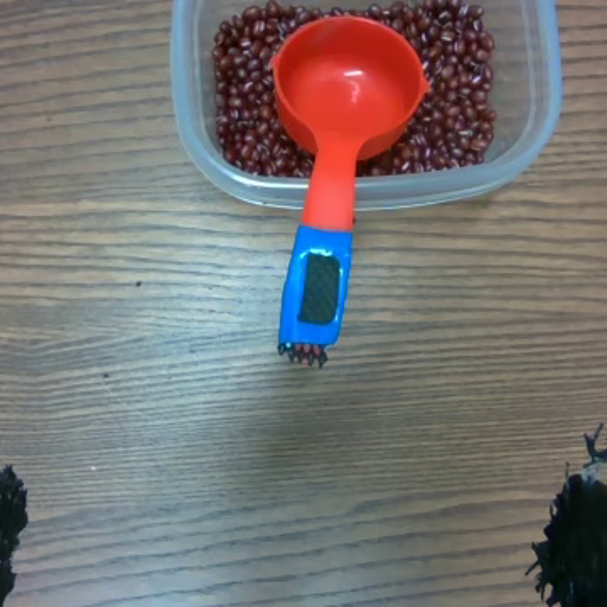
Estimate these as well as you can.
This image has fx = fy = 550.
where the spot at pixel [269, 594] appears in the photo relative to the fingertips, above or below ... Below.
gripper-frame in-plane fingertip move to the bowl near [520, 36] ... 10 cm right and 8 cm up.
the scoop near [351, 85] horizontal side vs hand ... Right.
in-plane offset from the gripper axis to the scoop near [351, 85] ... 3 cm right and 6 cm up.
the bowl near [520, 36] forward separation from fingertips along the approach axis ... 19 cm.
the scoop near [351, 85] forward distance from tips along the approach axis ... 21 cm.
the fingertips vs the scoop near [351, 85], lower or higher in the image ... Lower.
